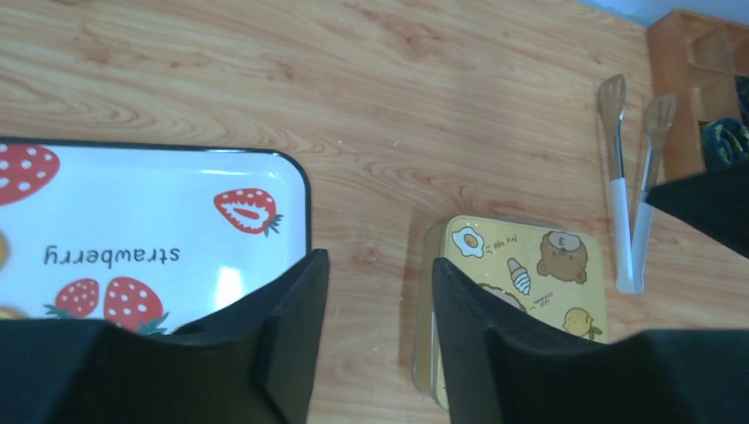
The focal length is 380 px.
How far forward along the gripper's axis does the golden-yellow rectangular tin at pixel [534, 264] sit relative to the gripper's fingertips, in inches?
5 in

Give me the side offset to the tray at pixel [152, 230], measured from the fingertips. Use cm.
Left: 22 cm

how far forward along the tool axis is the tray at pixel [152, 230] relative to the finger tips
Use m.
0.13 m

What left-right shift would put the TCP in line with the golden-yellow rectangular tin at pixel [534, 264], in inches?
Right: 6 in

